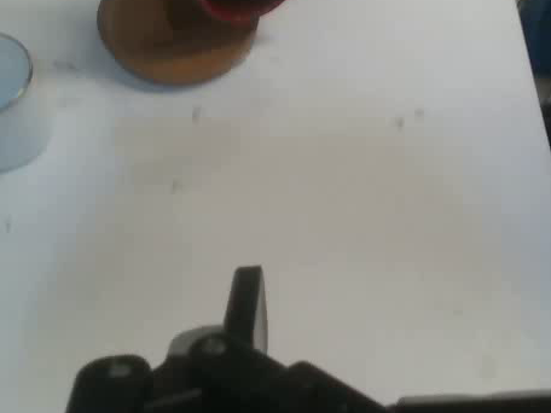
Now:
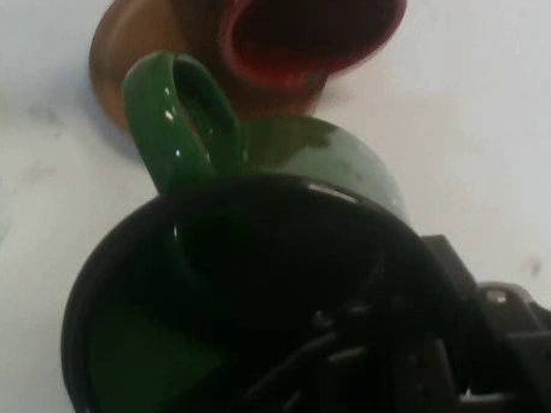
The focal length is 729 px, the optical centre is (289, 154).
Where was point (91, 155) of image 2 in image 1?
[102, 86]
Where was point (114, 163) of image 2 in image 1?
[119, 90]
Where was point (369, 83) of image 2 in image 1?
[285, 28]
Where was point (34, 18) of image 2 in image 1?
[48, 9]
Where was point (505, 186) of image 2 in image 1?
[379, 76]
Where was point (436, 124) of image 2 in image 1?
[332, 47]
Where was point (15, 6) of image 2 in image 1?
[32, 2]
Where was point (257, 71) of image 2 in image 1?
[216, 9]
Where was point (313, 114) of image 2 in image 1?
[251, 48]
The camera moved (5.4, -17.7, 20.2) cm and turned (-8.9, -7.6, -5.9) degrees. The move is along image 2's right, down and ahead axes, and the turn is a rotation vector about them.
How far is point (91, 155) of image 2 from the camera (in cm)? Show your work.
Same point in image 1: (102, 86)
Lens distortion: small
With the camera's turn undone = (102, 86) rotated by (8.9, 7.6, 5.9) degrees = (212, -42)
Shift in y = -42 - 155 = -197 px
Pixels from centre = -42 - 154 = -196 px
Depth = (focal length * move down - pixels from centre * move ahead) / shift = (729 * (-17.7) - (-196) * 20.2) / (-197) = (-12903.3 - (-3959.2)) / (-197) = -8944.1 / (-197) = 45.4 cm
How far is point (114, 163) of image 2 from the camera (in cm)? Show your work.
Same point in image 1: (119, 90)
Lens distortion: small
With the camera's turn undone = (119, 90) rotated by (8.9, 7.6, 5.9) degrees = (229, -36)
Shift in y = -36 - 163 = -199 px
Pixels from centre = -36 - 154 = -190 px
Depth = (focal length * move down - pixels from centre * move ahead) / shift = (729 * (-17.7) - (-190) * 20.2) / (-199) = (-12903.3 - (-3838)) / (-199) = -9065.3 / (-199) = 45.6 cm
